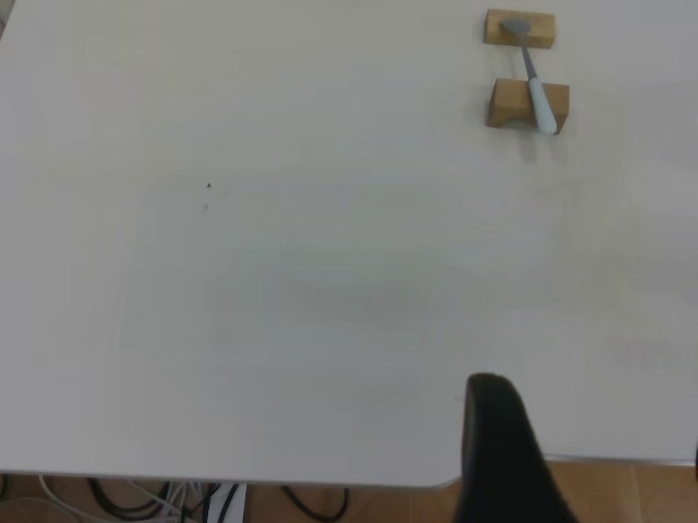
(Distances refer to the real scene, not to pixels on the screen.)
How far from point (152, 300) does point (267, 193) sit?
125mm

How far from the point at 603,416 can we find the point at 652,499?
101.8 cm

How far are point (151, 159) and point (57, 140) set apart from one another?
84 millimetres

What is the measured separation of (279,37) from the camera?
619mm

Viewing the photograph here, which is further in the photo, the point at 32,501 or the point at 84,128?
the point at 32,501

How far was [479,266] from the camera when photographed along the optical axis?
1.694 feet

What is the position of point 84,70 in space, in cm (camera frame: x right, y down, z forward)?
(-24.3, -17.9, 60.4)

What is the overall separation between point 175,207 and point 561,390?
0.33m

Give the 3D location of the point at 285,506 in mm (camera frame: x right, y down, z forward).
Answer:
(-141, 471, 1331)

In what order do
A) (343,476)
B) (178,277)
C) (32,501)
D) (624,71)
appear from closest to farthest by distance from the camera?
(343,476) < (178,277) < (624,71) < (32,501)

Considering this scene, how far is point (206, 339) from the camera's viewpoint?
49.3cm

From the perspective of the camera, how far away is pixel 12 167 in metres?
0.56

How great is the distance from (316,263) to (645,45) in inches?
14.34

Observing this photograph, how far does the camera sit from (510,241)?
52.6 cm

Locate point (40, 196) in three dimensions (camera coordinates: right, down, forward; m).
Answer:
(-0.256, -0.059, 0.547)

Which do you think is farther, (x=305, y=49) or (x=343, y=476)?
(x=305, y=49)

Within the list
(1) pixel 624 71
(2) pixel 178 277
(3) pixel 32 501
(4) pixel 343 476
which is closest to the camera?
(4) pixel 343 476

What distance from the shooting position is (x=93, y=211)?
54.1 cm

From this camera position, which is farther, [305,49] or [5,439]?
[305,49]

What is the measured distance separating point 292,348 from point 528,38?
0.35 m

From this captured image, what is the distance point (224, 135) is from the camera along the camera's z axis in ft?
1.88

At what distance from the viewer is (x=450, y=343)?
48.9cm

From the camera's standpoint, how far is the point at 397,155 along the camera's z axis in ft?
1.84
